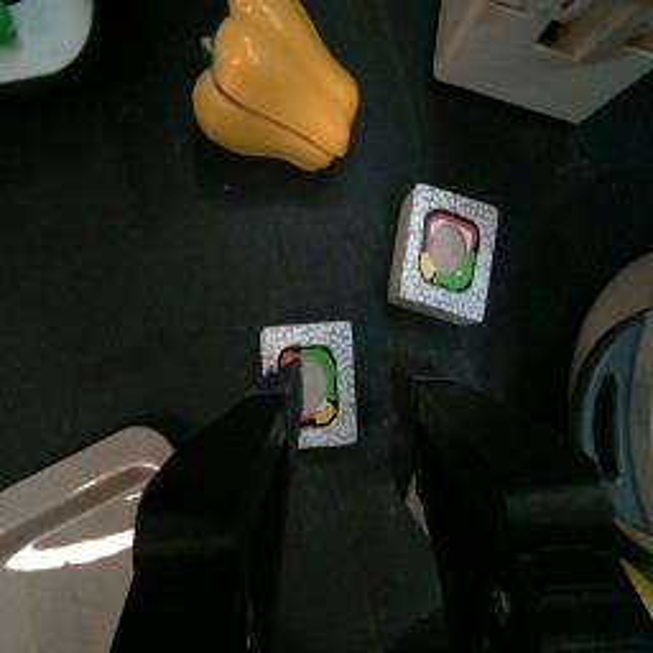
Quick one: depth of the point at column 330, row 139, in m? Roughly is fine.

0.17 metres

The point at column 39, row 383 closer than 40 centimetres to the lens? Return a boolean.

True

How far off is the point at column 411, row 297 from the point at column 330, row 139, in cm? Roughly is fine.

6 centimetres

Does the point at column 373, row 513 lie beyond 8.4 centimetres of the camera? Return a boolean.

True

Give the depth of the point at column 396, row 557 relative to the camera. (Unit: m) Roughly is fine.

0.19 metres

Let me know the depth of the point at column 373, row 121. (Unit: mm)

197 millimetres

